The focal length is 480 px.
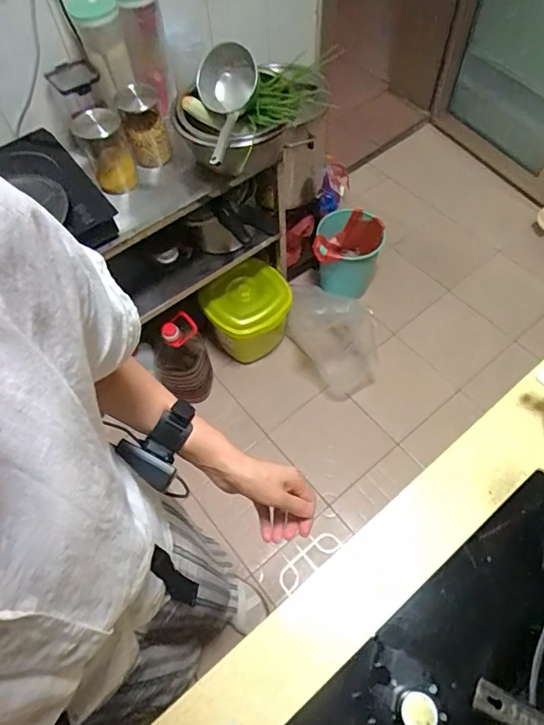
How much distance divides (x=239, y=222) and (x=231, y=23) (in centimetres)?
55.5

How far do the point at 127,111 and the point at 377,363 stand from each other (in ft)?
3.439

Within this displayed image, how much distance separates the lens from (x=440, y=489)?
2.126 ft

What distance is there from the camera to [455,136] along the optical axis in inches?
84.34

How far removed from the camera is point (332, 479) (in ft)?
4.943

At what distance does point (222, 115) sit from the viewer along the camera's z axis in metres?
1.103

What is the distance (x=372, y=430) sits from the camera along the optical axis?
156.3cm

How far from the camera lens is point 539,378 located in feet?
2.127

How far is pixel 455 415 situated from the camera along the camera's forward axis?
1560 millimetres

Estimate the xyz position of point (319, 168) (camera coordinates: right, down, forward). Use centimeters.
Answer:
(15.6, -63.9, 157.6)

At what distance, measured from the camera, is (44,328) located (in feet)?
0.883

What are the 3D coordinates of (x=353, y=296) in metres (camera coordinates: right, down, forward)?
(0.292, -0.236, 1.706)

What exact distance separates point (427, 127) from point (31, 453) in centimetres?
239.0

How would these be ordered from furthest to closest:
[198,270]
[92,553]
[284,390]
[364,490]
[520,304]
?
[520,304]
[284,390]
[364,490]
[198,270]
[92,553]

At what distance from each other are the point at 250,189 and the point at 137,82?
1.270ft

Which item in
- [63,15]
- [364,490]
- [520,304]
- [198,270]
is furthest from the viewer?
[520,304]

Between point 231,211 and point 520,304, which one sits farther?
point 520,304

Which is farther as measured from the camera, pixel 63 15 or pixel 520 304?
pixel 520 304

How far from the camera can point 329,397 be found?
5.343 feet

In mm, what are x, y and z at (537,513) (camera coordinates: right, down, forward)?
(336, 191, 606)

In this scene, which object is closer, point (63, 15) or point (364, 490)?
point (63, 15)

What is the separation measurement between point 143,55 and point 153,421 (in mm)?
974

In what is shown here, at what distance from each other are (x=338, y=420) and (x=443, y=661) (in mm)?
1079
